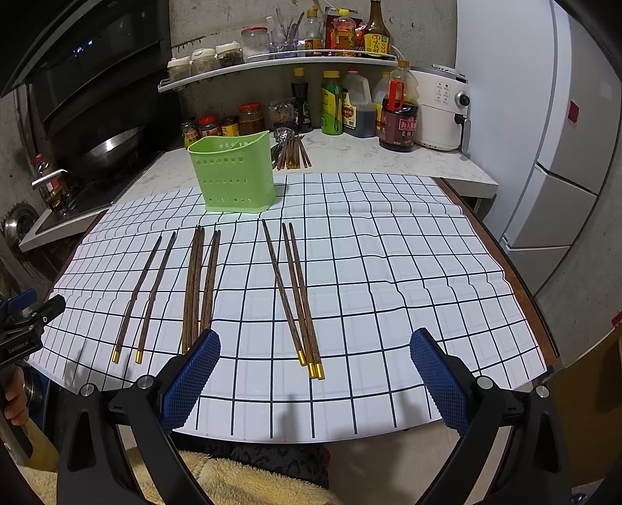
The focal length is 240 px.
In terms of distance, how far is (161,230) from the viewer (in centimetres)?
39.7

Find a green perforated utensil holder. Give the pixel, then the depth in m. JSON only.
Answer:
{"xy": [233, 175], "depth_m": 0.371}

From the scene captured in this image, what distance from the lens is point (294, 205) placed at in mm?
436

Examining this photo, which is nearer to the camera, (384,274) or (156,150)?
(384,274)

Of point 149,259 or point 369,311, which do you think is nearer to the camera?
point 369,311

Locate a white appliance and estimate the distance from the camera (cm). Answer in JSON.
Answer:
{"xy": [443, 113], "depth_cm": 56.0}

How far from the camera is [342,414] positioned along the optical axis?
0.197 meters

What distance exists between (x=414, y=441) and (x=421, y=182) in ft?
2.709

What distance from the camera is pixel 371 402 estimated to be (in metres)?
0.203

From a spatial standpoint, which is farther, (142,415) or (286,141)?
(286,141)

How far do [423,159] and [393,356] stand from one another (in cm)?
61.0

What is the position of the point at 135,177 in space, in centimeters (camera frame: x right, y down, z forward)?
(-62.6, -30.9, 62.5)

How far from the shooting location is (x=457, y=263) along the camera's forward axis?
0.321 meters

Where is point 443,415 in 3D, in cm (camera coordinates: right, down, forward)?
(4.8, 5.6, 6.7)

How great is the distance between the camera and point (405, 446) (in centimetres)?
60.6

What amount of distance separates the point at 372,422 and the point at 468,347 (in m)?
0.144

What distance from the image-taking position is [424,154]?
64.2 cm

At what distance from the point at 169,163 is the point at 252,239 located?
2.032 ft

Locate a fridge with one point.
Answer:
[564, 155]

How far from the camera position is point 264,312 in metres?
0.279
